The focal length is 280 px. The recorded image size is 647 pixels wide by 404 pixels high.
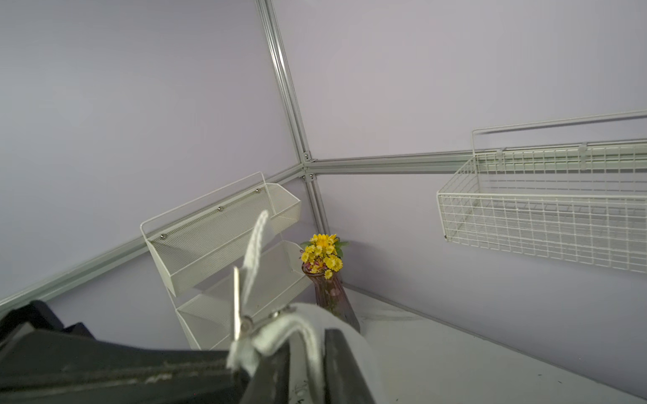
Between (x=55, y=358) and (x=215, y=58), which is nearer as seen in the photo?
(x=55, y=358)

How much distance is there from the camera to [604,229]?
0.459m

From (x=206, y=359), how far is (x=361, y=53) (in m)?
0.648

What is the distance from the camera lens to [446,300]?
73.0 centimetres

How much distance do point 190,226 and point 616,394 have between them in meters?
0.838

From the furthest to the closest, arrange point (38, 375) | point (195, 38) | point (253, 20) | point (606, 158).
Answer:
point (253, 20)
point (195, 38)
point (606, 158)
point (38, 375)

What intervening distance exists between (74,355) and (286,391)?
69 millimetres

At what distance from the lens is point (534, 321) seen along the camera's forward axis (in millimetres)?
601

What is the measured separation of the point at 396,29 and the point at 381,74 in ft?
0.276

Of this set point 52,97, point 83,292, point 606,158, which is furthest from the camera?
point 83,292

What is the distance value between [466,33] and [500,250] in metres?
0.384

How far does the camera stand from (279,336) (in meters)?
0.086

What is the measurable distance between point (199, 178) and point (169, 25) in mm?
333

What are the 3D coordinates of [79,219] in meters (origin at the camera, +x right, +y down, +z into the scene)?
(-0.474, 0.032, 0.515)

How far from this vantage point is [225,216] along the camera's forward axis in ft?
2.306

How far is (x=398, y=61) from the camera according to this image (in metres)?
0.569

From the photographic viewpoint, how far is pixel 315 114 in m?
0.791

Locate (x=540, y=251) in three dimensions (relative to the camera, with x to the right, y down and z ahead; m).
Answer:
(0.383, 0.080, 0.540)

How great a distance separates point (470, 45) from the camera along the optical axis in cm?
47.6

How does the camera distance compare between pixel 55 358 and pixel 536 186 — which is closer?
pixel 55 358

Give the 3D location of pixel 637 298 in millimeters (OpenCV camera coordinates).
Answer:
(476, 136, 478)

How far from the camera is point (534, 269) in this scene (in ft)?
1.843

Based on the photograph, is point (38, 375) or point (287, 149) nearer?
point (38, 375)
